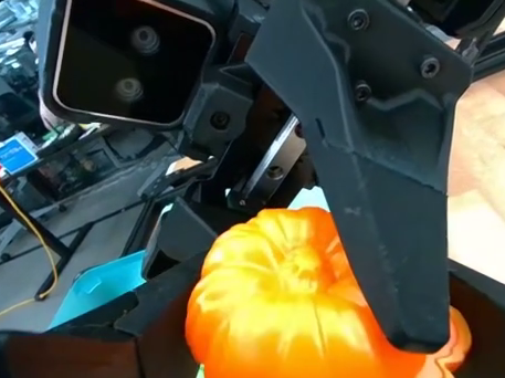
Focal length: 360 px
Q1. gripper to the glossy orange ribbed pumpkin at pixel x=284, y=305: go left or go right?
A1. Relative to the gripper, the glossy orange ribbed pumpkin at pixel x=284, y=305 is on the left.

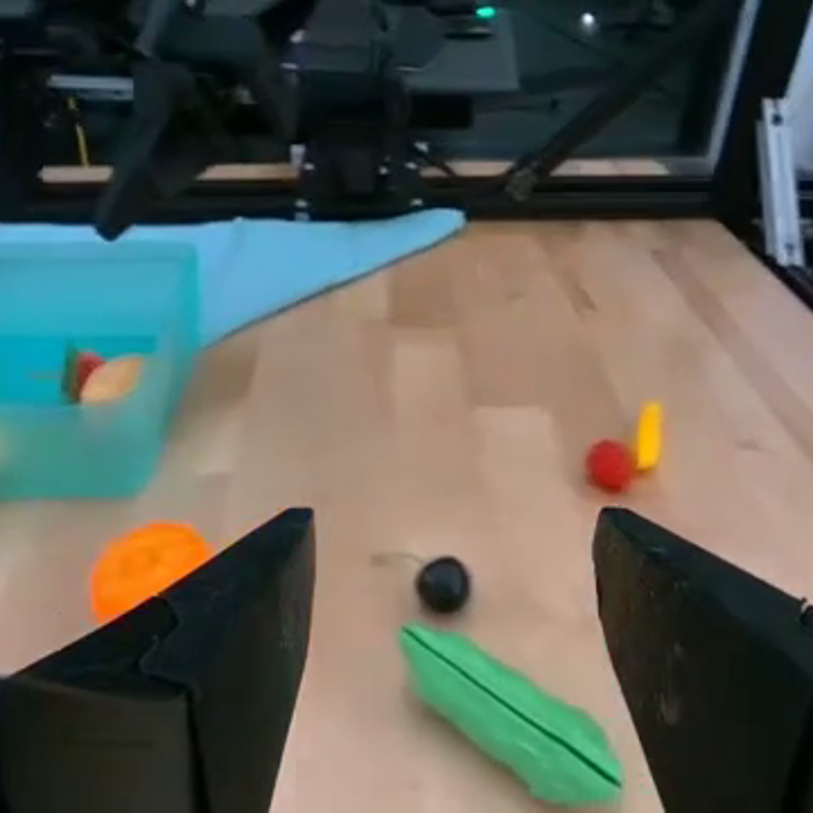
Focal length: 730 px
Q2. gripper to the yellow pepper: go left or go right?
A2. Relative to the gripper, the yellow pepper is on the right.

